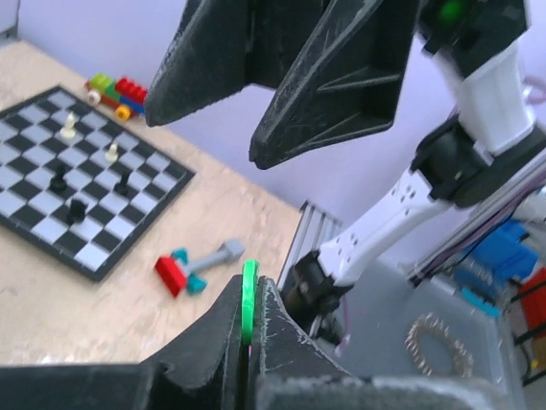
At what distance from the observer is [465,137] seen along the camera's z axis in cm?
48.6

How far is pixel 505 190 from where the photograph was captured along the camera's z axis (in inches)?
30.65

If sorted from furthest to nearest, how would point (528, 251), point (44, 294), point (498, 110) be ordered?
point (528, 251) → point (44, 294) → point (498, 110)

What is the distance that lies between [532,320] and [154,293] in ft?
7.303

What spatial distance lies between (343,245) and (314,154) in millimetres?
318

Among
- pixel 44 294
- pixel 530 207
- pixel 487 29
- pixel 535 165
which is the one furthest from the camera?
pixel 530 207

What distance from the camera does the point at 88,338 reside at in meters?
0.541

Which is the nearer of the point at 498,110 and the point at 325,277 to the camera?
the point at 498,110

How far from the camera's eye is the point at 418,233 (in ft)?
2.978

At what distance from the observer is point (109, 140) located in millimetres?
769

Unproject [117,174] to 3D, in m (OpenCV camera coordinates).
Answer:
(-0.272, -0.054, 0.724)

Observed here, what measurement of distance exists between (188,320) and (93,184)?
27.4cm

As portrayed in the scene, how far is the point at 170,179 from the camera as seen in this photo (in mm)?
778

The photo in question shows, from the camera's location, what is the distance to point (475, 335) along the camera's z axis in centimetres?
92.3

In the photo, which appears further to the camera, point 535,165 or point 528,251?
point 528,251

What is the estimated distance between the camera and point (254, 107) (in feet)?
2.766

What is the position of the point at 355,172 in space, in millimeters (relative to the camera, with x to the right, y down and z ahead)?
(175, -69, 875)

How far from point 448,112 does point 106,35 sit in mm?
692

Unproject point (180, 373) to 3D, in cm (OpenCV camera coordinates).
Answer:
(-1.5, 2.8, 6.8)

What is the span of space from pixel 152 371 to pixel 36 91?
908mm

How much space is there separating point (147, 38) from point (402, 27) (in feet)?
2.526

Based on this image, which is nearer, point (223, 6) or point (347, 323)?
point (223, 6)

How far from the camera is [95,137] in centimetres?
75.6
